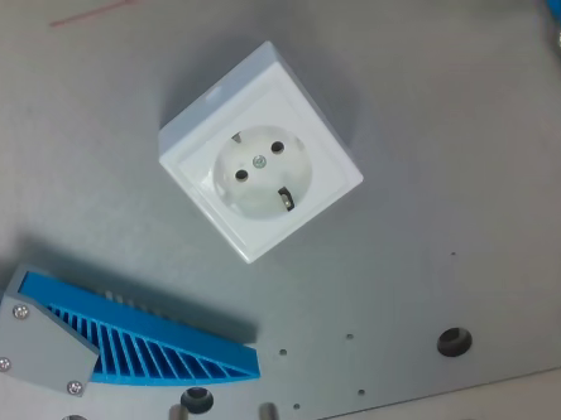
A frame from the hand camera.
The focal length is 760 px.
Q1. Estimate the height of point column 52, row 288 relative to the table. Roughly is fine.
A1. Its height is 0.02 meters.

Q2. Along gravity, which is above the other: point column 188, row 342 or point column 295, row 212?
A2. Point column 295, row 212 is higher.

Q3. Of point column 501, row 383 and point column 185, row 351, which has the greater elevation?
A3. Point column 185, row 351 is higher.

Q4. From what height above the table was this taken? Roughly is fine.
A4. It's 0.35 meters up.

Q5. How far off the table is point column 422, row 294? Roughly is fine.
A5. It's 0.00 meters up.

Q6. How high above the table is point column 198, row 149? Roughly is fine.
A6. Its height is 0.05 meters.

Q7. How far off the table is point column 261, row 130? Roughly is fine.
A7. It's 0.04 meters up.

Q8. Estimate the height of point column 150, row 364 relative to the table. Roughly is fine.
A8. Its height is 0.03 meters.

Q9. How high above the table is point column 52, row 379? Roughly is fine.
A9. Its height is 0.04 meters.

